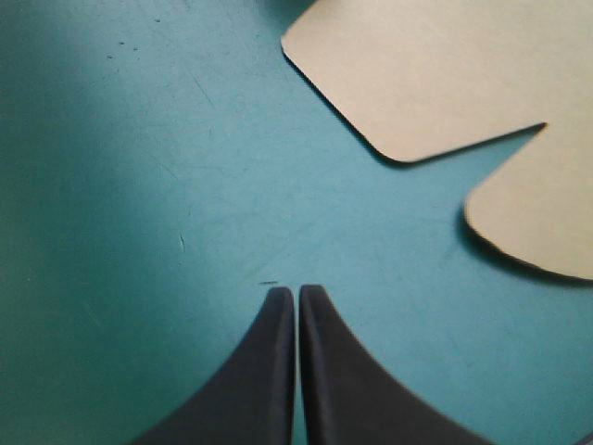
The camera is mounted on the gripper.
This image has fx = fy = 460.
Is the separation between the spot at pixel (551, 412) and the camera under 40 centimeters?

Yes.

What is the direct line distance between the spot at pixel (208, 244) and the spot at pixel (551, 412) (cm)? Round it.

19

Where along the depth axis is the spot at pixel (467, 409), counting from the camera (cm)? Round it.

22

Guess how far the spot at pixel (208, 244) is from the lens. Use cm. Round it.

25

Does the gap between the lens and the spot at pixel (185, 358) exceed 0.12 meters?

Yes.

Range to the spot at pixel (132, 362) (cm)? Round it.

22

